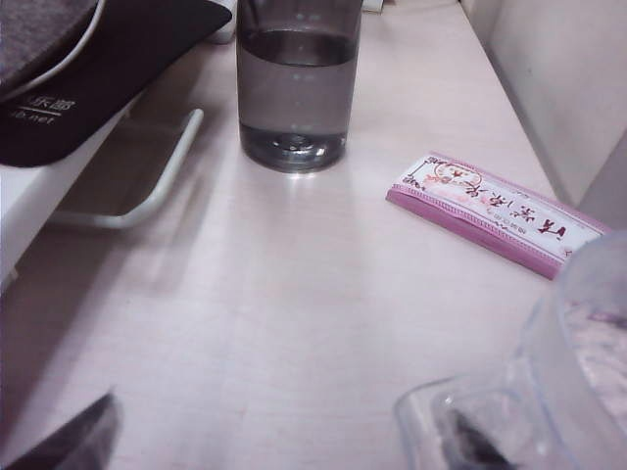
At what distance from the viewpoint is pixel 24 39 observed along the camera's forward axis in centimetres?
19.6

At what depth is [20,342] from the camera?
6.82 inches

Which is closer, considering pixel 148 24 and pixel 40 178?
pixel 40 178

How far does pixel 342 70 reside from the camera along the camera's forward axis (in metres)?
0.239

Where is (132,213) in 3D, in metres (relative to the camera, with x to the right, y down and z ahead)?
(-0.084, -0.010, 0.198)

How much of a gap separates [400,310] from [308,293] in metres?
0.043

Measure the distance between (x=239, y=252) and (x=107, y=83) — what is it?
100 millimetres

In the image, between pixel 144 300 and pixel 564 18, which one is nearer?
pixel 144 300

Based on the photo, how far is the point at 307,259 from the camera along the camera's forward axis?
22.1cm

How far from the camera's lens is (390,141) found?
0.310 meters

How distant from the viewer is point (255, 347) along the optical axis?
0.181m

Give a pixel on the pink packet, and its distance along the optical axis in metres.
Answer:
(496, 211), 0.249 metres

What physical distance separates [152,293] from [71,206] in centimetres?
7.7

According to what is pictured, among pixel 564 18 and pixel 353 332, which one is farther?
pixel 564 18

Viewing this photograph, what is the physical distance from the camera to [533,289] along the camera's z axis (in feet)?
0.726

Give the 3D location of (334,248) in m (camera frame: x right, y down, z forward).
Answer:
(0.007, 0.006, 0.228)

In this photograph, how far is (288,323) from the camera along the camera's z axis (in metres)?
0.191

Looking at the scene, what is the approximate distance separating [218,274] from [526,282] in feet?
0.498
